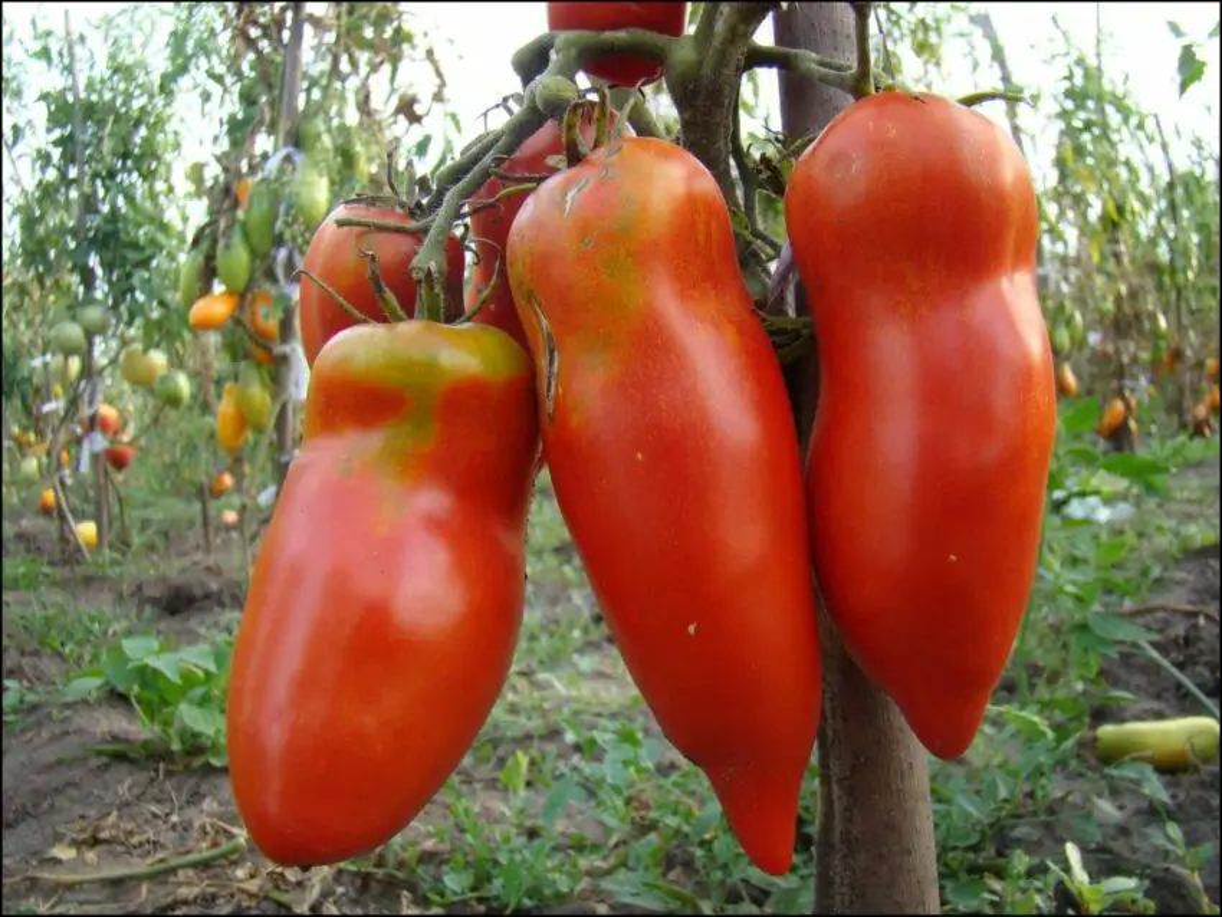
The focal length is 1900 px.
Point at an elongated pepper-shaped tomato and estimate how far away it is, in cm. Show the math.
Position in the image: (676, 466)
Edge pixels: (601, 150), (779, 868)
Span in pixels = √((779 − 601)² + (868 − 150)²) = 740 px
Physical span ≈ 13.5 cm
Depth = focal length × physical span ÷ span in pixels = 1900 × 13.5 ÷ 740 = 34.7 cm
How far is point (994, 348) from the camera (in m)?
0.344
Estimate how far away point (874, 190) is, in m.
0.349
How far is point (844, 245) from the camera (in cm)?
35.3
